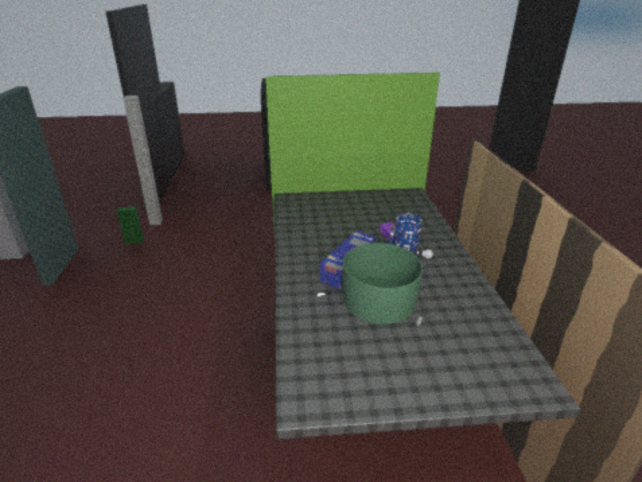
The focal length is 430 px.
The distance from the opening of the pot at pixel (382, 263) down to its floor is 113 millimetres.
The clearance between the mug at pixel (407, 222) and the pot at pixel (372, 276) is 123 millimetres.
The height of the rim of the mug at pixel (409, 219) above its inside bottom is 92 millimetres.
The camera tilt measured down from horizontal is 32°.
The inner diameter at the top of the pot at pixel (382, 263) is 199 millimetres.
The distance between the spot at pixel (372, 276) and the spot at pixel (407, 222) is 254 millimetres.
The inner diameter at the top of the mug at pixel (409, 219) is 71 millimetres.
